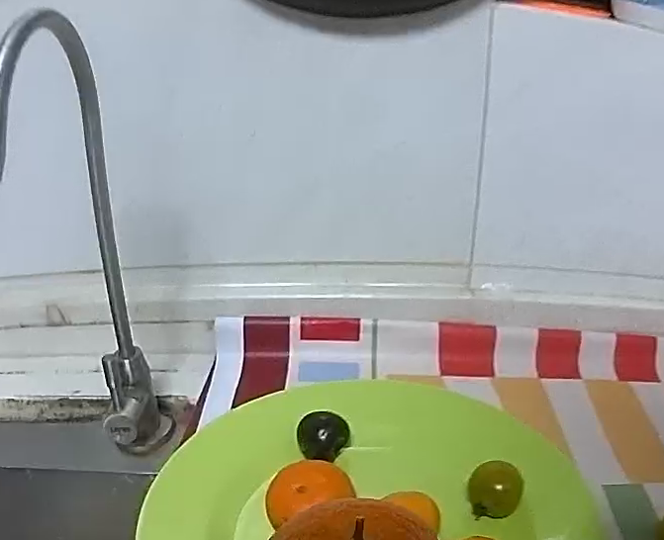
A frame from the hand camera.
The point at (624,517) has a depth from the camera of 27.5 cm.
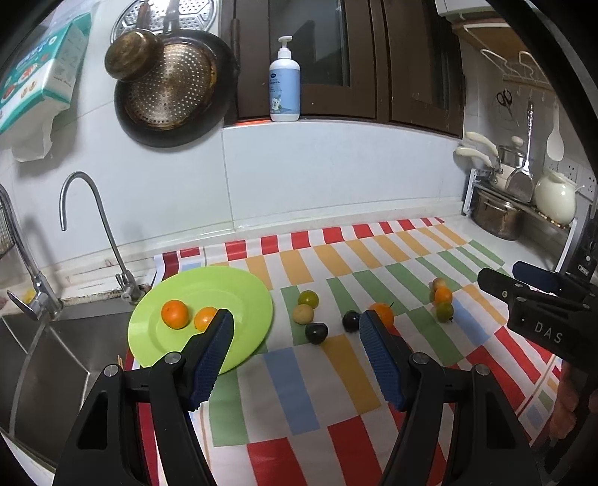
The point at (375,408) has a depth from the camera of 18.7 cm.
